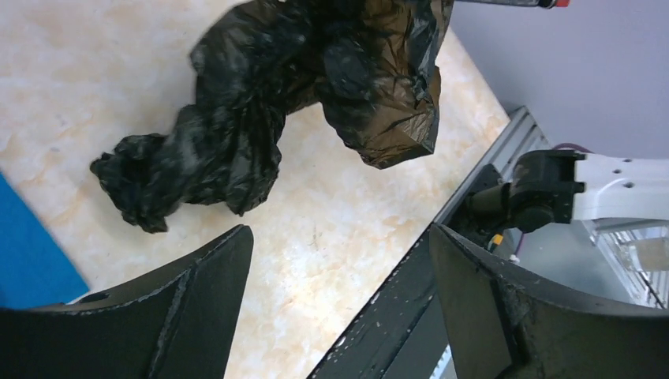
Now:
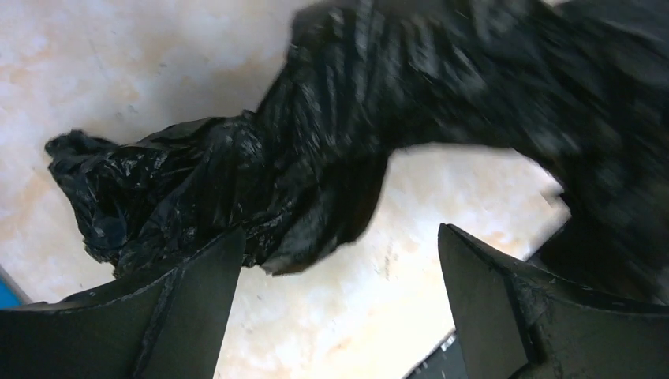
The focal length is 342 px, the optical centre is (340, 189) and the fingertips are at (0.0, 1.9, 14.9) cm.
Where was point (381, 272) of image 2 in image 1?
[312, 245]
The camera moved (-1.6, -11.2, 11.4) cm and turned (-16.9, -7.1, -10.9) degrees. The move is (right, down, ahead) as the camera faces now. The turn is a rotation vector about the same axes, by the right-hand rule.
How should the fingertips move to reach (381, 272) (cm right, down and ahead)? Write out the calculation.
Match in image 1: (312, 245)
Lens distortion: small
Without the rotation = (312, 245) rotated by (16.9, 7.1, 10.9) degrees = (354, 142)
Shift in y = 142 − 272 = -130 px
Pixels from centre = 142 − 189 = -47 px
Depth = (focal length × move down − pixels from centre × move ahead) ÷ shift = (342 × (-11.2) − (-47) × 11.4) ÷ (-130) = (-3830.4 − (-535.8)) ÷ (-130) = -3294.6 ÷ (-130) = 25.3 cm
Right of the camera = (x − centre x) × depth ÷ focal length = (381 − 340) × 25.3 ÷ 342 = 3.0 cm
Down from the camera = (y − centre y) × depth ÷ focal length = (272 − 189) × 25.3 ÷ 342 = 6.1 cm
Offset = (right, down, depth) − fingertips = (3.0, 6.1, 25.3) − (0.0, 1.9, 14.9) = (3.0, 4.2, 10.4) cm
Is that point where the fingertips would close? no
